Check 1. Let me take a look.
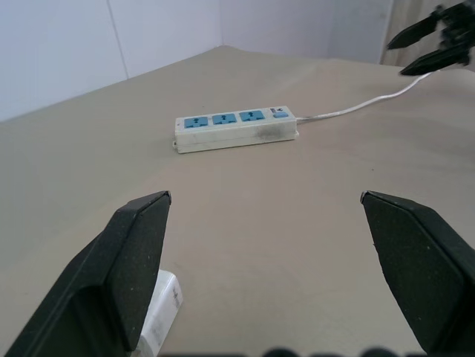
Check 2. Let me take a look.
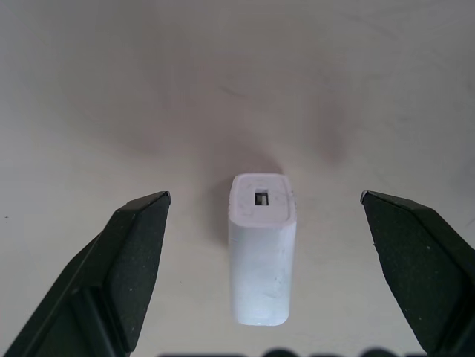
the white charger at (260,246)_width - 22 mm
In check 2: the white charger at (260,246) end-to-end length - 58 mm
